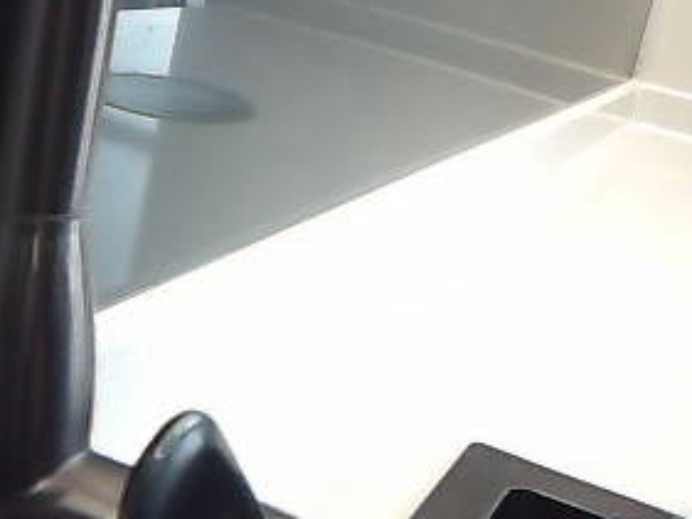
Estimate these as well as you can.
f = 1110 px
- What's the camera's distance to the spot at (353, 138), in millimeters?
- 613 mm
- Tell me by how much the spot at (626, 3) is farther from the camera than the spot at (75, 343). Use millimeters.
- 913 mm
- Check: the spot at (116, 195) nearer than 1000 mm to camera?
- Yep
